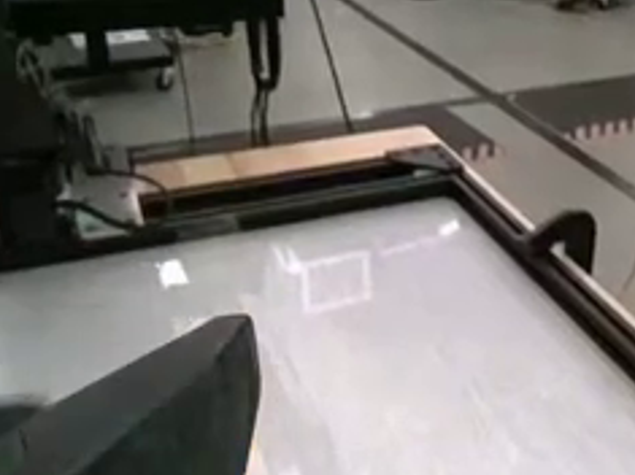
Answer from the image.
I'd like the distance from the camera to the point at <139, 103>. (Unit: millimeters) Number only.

3200

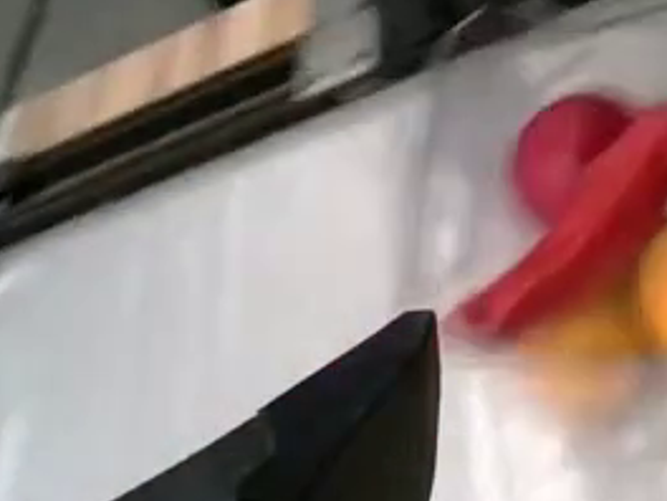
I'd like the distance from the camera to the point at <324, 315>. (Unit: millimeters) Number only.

441

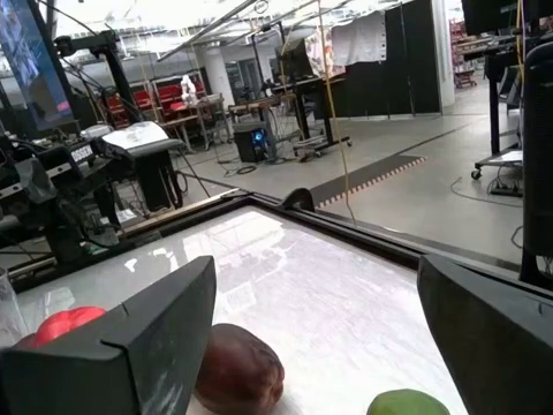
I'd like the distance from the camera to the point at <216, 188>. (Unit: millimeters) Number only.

4525

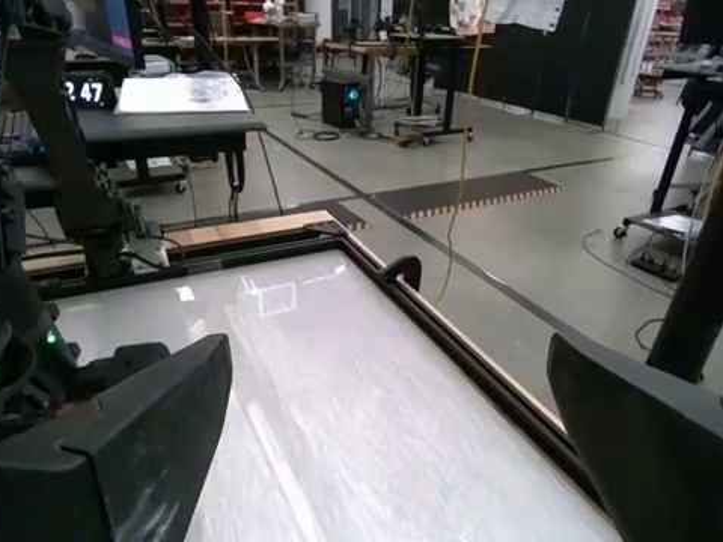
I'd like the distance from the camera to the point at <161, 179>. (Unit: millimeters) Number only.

3156

